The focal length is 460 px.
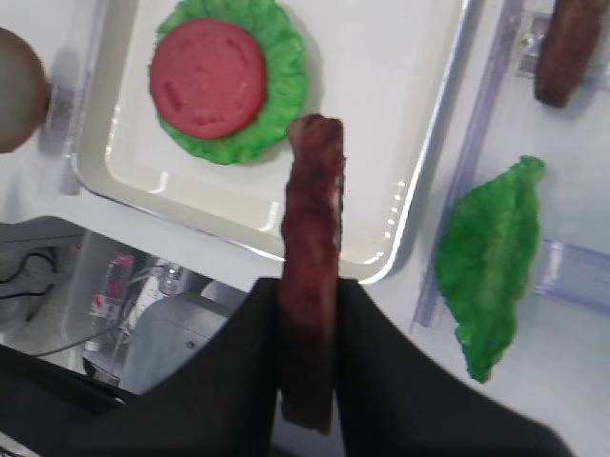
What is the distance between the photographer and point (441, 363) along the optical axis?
303 millimetres

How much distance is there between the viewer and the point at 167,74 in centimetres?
32.2

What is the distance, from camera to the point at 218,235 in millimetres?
328

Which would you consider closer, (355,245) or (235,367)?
(235,367)

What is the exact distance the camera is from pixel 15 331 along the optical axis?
146.7cm

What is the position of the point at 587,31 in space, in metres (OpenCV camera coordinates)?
(0.116, -0.075, 0.194)

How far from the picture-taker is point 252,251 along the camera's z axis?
34.2cm

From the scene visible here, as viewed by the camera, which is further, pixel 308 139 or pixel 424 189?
pixel 424 189

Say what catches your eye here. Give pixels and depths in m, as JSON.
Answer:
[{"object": "cream tray", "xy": [381, 113], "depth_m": 0.308}, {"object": "spare lettuce leaf", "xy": [490, 257], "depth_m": 0.245}]

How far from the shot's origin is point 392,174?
307 mm

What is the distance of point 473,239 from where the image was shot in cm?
27.8

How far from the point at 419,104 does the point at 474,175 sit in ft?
0.188

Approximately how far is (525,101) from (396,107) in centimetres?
7.6

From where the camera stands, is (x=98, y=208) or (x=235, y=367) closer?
(x=235, y=367)

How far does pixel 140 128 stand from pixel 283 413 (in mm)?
311

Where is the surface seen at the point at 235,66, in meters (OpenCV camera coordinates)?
(-0.047, -0.097, 0.307)

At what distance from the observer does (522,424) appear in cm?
5.9

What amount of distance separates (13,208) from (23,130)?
3.33 inches
